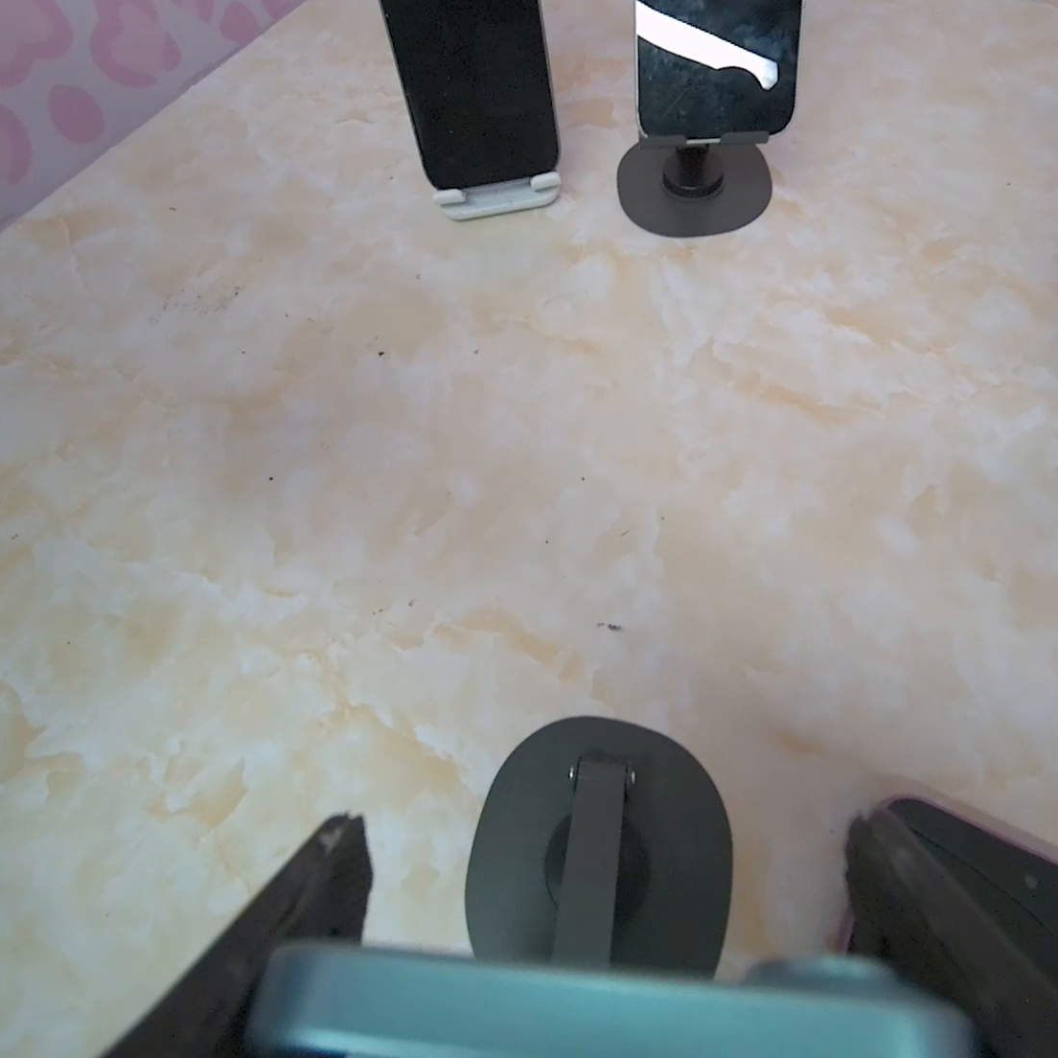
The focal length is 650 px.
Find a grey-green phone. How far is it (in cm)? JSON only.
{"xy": [603, 999], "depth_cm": 6.0}
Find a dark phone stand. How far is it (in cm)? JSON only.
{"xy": [514, 864], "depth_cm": 20.6}
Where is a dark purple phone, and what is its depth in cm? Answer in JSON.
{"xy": [1031, 893], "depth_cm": 18.3}
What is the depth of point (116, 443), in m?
0.299
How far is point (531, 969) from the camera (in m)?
0.064
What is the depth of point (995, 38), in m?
0.391
